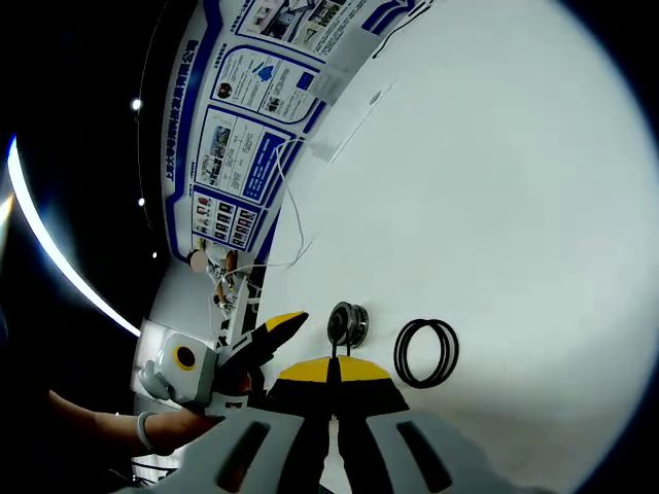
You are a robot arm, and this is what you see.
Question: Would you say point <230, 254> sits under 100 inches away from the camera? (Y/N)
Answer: Y.

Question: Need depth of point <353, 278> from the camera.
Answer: Looks like 235 millimeters.

